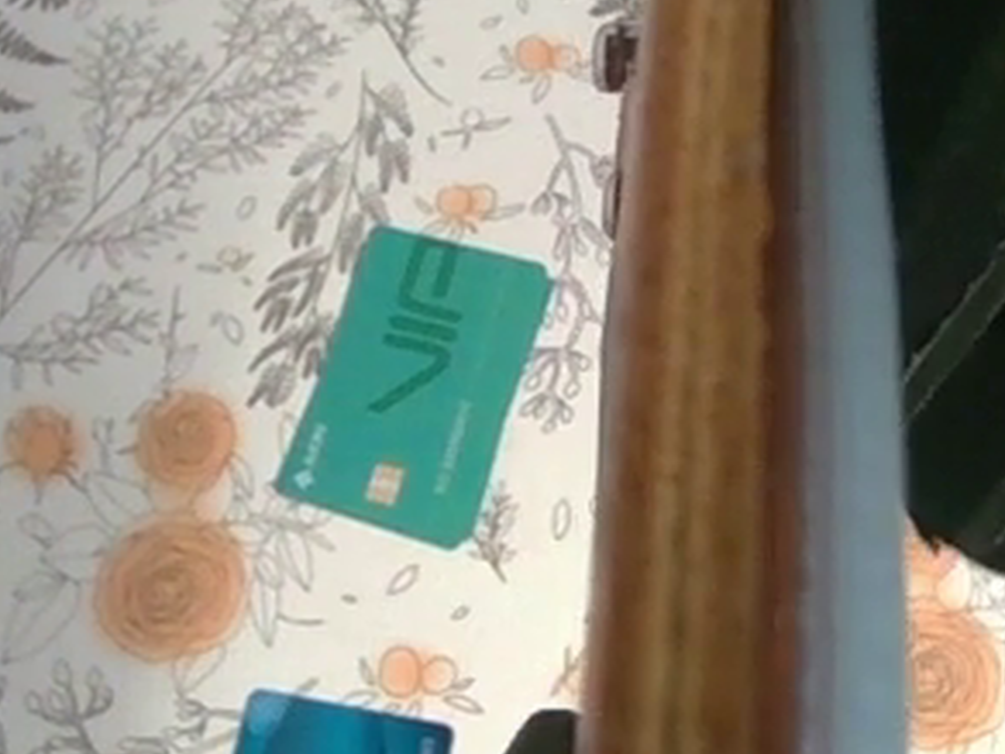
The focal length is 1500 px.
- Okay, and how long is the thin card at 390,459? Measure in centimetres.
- I make the thin card at 390,459 about 8.4 centimetres.
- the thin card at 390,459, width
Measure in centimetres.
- I'd estimate 5.4 centimetres.
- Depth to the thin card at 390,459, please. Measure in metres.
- About 0.413 metres.
